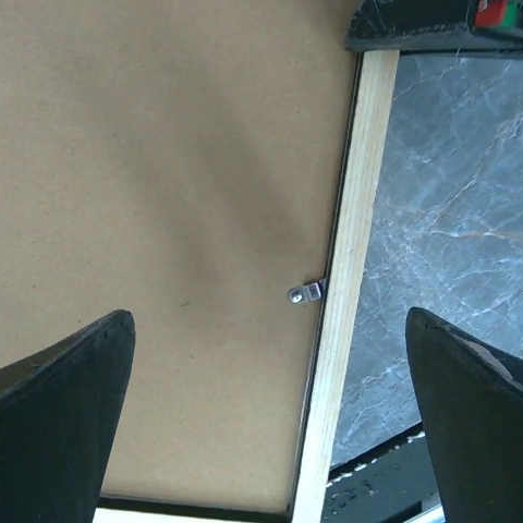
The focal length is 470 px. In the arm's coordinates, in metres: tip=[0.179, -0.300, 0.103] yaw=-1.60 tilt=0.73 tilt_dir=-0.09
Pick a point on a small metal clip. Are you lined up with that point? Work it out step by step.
Small metal clip: at (306, 293)
Spot straight below the gripper: (260, 273)
Gap right in the image ≈ 0.022 m
Gap up in the image ≈ -0.009 m
Image right, in the arm's axes = (cos(yaw), sin(yaw)) = (cos(-1.60), sin(-1.60)) = (-0.029, -1.000)
Image up, in the arm's axes = (-sin(yaw), cos(yaw)) = (1.000, -0.029)
Move = gap right × image right + gap up × image up = 0.022 × (-0.029, -1.000) + (-0.009) × (1.000, -0.029) = (-0.010, -0.022) m
New position = tip + move = (0.179, -0.300) + (-0.010, -0.022) = (0.169, -0.322) m
Distance to move = √((-0.010)² + (-0.022)²) = 0.024 m
Lined up (within 0.02 m)? 0.024 ≥ 0.02, so no
